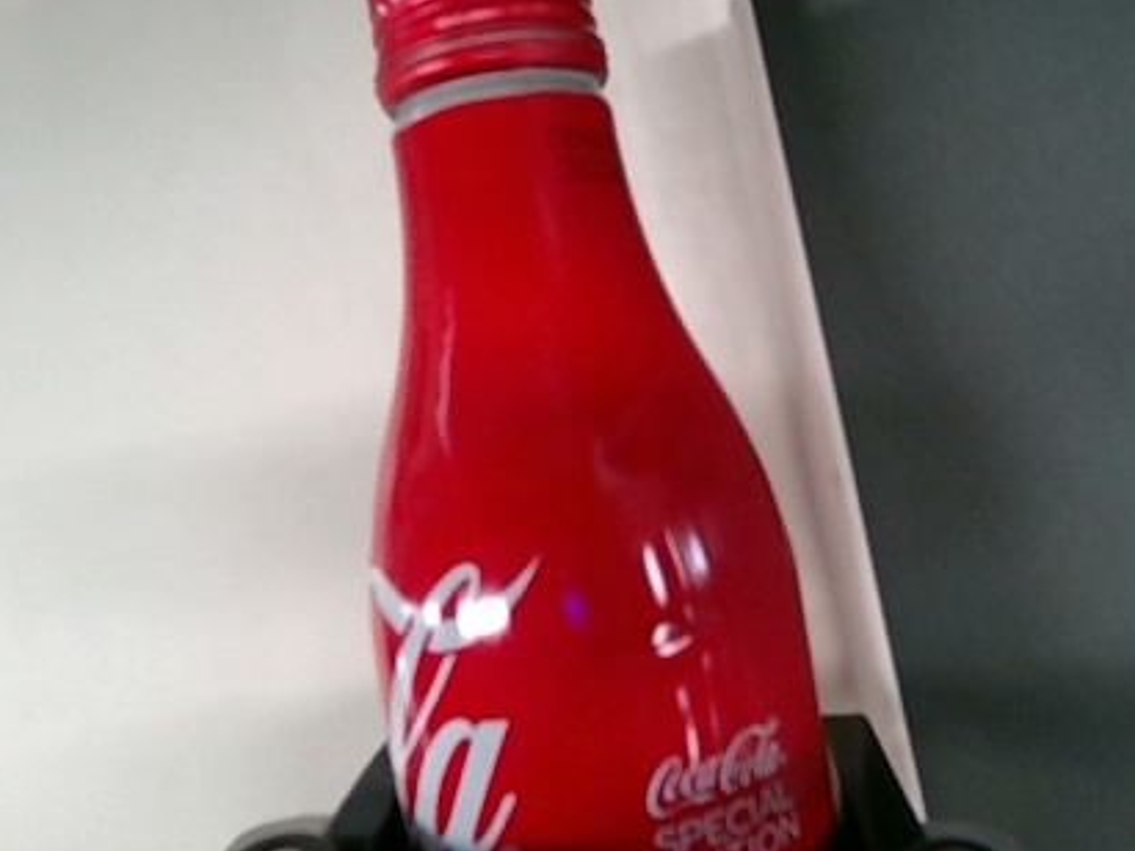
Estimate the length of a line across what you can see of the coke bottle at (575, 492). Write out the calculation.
Real size ≈ 4.2 cm
Opposite edges: (377, 527), (758, 461)
Apparent size = √((758 - 377)² + (527 - 461)²) = 387 px
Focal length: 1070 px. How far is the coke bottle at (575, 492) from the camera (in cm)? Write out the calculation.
Distance from the camera = focal length · real size / apparent size = 1070 · 4.2 / 387 = 11.6 cm
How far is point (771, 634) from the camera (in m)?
0.115
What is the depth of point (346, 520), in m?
0.210
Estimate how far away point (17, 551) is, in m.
0.232
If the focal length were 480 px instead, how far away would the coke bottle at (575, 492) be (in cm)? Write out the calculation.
Distance from the camera = focal length · real size / apparent size = 480 · 4.2 / 387 = 5.2 cm
